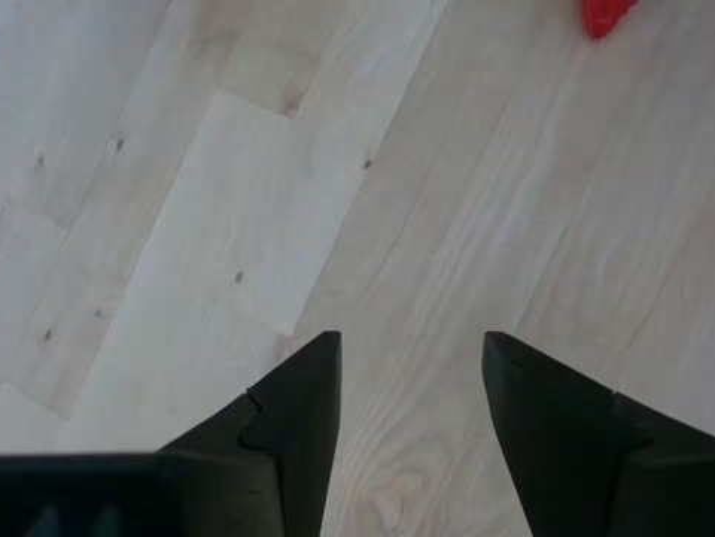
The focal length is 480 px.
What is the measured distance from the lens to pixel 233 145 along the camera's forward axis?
0.249 meters

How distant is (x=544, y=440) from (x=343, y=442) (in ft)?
0.547

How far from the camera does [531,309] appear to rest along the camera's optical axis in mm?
212

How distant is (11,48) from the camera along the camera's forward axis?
0.283 m

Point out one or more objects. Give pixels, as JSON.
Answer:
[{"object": "strawberry", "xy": [607, 15]}]

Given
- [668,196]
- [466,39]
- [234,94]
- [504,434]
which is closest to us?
[504,434]

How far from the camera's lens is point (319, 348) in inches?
3.79

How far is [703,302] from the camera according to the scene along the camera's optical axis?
0.644 feet

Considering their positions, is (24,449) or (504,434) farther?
(24,449)

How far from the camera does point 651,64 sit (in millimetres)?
206

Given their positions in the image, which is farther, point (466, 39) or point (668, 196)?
point (466, 39)

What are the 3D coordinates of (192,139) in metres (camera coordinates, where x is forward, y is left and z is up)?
(0.254, 0.086, 0.067)

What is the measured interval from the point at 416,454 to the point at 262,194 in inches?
5.71

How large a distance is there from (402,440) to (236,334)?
0.096 m

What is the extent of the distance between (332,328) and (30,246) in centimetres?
18.1

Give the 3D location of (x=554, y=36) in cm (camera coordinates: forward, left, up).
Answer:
(21.5, -9.0, 10.5)

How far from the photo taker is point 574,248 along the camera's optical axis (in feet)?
0.686

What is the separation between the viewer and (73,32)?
0.899 feet
